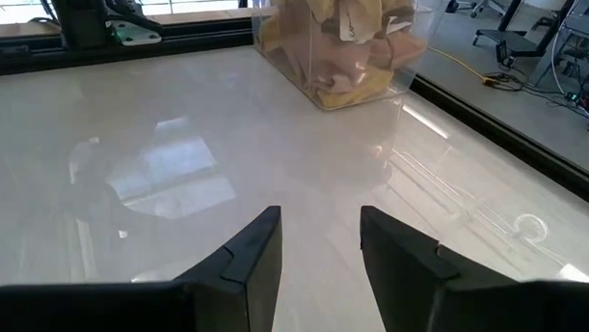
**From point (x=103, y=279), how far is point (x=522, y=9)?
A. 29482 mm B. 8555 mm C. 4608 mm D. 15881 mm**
C. 4608 mm

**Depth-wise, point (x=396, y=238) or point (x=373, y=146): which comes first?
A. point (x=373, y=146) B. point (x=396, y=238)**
B. point (x=396, y=238)

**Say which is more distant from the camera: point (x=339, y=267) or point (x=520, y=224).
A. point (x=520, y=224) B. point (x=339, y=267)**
A. point (x=520, y=224)

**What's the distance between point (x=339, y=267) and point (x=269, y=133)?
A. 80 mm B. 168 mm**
B. 168 mm

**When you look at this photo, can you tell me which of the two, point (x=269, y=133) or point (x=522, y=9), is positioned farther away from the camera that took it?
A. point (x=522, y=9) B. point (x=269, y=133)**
A. point (x=522, y=9)

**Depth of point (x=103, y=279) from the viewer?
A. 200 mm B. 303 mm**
A. 200 mm

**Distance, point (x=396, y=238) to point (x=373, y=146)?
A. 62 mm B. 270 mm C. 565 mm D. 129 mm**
B. 270 mm

